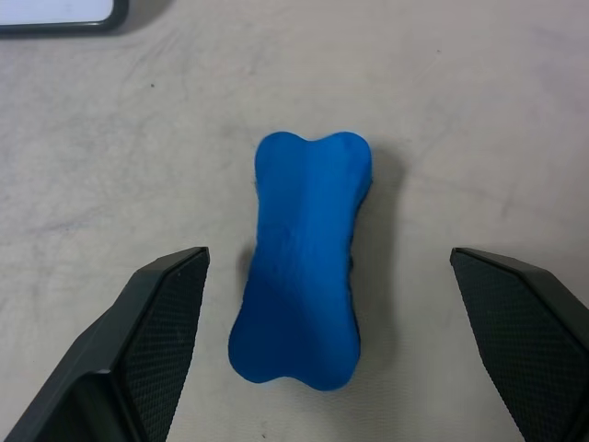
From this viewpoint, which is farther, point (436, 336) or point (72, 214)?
point (72, 214)

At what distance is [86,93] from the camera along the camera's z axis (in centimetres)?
13.9

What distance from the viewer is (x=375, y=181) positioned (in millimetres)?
118

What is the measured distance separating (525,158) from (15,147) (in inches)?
7.15

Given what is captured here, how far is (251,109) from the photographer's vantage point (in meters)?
0.130

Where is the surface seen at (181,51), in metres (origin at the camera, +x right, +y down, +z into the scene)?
(-0.041, -0.065, 0.138)

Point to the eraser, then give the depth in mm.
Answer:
[304, 258], 100 mm

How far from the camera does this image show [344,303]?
9.5cm

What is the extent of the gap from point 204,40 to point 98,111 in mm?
49

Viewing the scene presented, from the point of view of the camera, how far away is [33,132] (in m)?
0.138

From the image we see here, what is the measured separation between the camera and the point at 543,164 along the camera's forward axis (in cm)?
11.3

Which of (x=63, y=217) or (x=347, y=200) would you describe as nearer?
(x=347, y=200)

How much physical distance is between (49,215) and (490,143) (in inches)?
6.05

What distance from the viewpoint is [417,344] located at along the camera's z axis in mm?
103

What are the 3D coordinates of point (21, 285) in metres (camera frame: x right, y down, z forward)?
(-0.093, 0.023, 0.125)

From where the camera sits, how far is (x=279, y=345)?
94 millimetres

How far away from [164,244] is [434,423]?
9.7 cm
